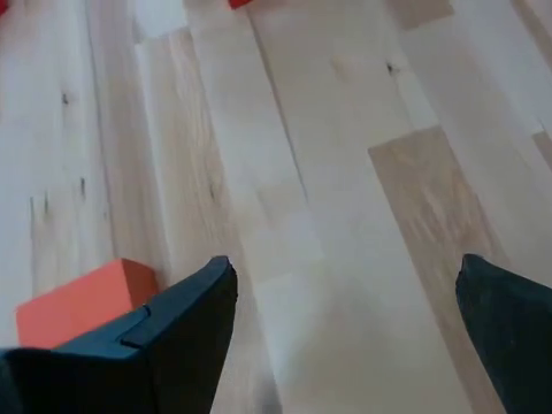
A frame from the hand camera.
1. Looking at the wrist camera feed, what's the up/down separation between the orange block at (85,305) and the gripper's pointing line? Reply in plain English.
Around 50mm down, I think.
2. How far left/right must the TCP travel to sit in line with the orange block at (85,305)? Reply in plain English.
Roughly 121mm to the left for the orange block at (85,305).
3. How far in front of the tool tip does the orange block at (85,305) sit along the gripper's axis, ignoring sideways offset? Reply in plain English.
Roughly 58mm.
